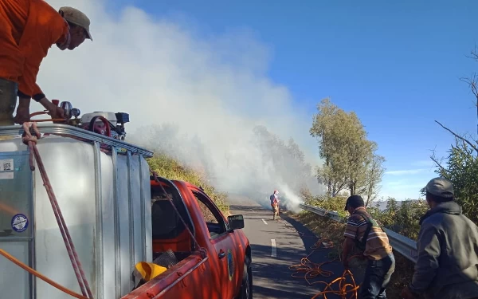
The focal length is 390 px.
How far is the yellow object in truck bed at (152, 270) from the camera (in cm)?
290.6
